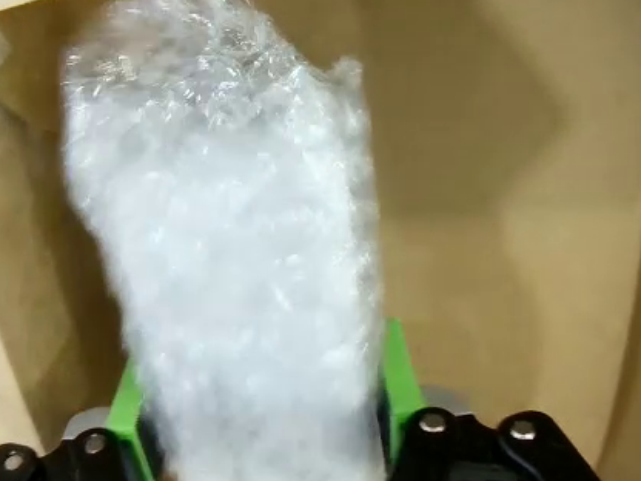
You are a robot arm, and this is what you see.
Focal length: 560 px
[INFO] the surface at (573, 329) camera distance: 19.5 centimeters
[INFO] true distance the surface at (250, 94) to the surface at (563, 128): 12.1 centimeters
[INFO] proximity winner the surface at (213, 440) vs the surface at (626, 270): the surface at (213, 440)
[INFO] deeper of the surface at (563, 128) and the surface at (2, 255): the surface at (563, 128)
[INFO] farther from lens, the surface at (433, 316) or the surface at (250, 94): the surface at (433, 316)
